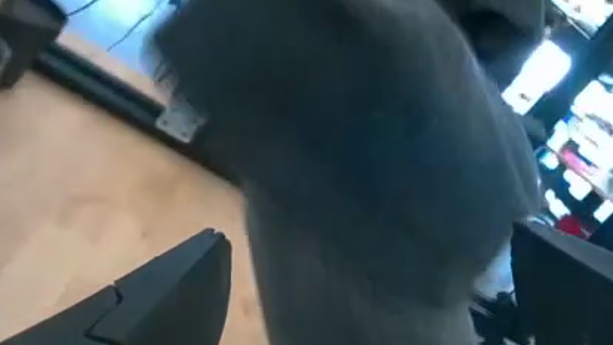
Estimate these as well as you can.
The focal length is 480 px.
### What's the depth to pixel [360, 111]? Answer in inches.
4.0 in.

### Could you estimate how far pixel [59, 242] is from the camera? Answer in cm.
Its depth is about 43.1 cm.

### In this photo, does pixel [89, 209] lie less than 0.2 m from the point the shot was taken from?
No

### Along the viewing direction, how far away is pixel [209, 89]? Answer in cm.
Approximately 10.2 cm.

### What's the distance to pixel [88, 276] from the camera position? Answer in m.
The camera is 0.420 m from pixel [88, 276].

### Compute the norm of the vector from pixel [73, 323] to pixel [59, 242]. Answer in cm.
They're about 41.2 cm apart.

